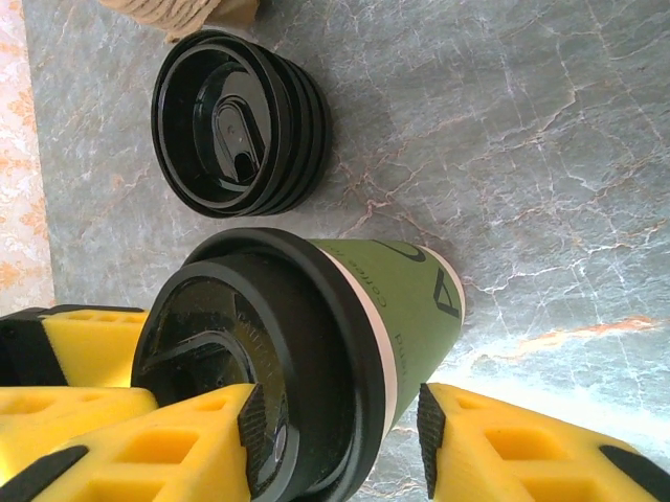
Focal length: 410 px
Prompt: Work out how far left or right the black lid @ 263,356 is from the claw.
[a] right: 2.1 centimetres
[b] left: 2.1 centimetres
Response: b

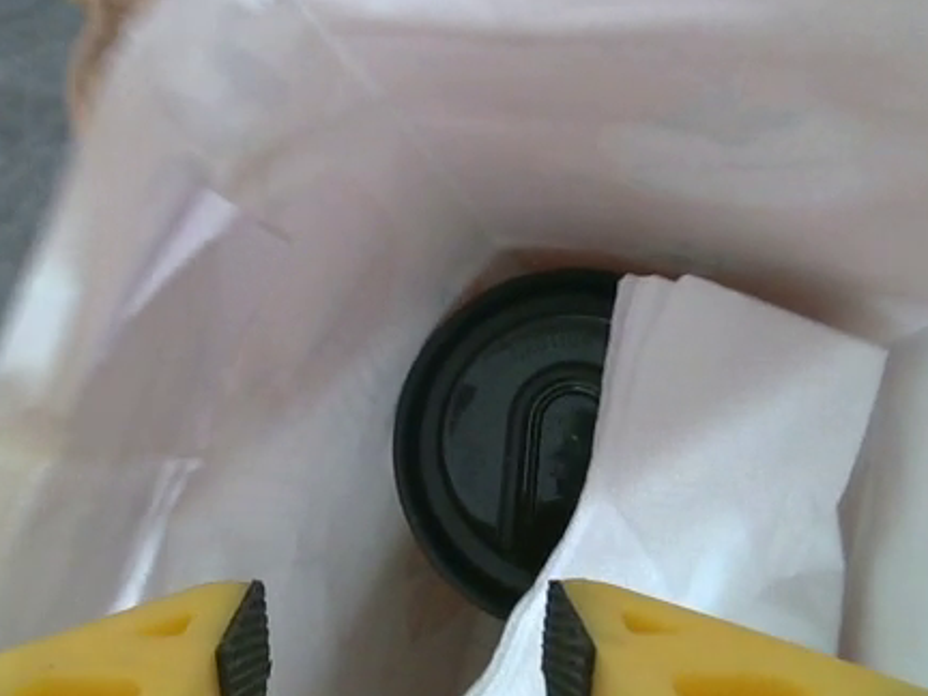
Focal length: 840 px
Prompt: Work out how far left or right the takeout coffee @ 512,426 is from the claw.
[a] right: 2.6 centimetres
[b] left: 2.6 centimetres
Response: a

